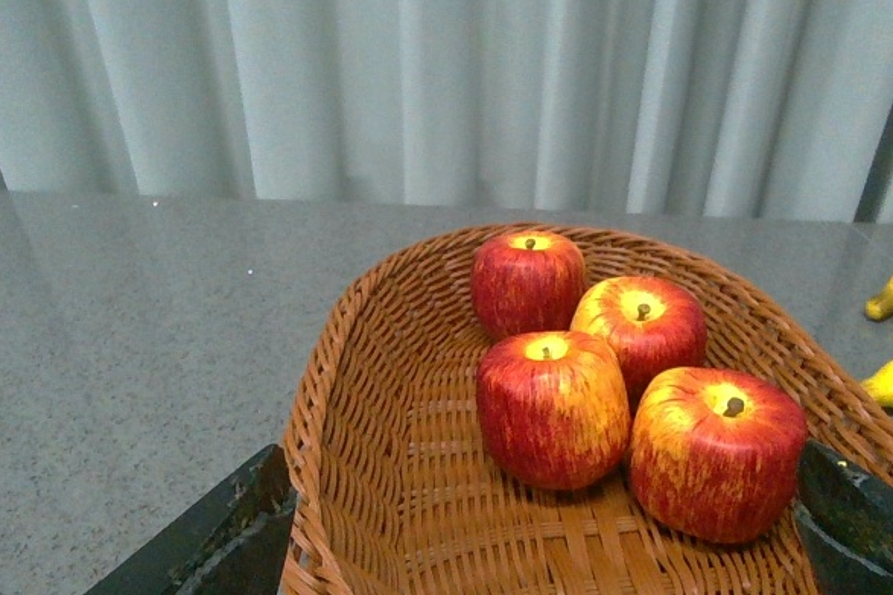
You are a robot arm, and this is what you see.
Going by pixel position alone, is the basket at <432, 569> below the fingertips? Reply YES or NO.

YES

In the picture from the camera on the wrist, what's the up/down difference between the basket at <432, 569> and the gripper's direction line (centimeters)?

13.8 down

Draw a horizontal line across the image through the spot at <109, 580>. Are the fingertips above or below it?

above

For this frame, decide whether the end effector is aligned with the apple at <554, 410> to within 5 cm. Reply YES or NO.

NO

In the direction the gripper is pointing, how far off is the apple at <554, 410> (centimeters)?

12.0

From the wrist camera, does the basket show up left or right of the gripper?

left

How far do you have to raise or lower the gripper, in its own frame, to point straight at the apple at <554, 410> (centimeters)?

8.5 down

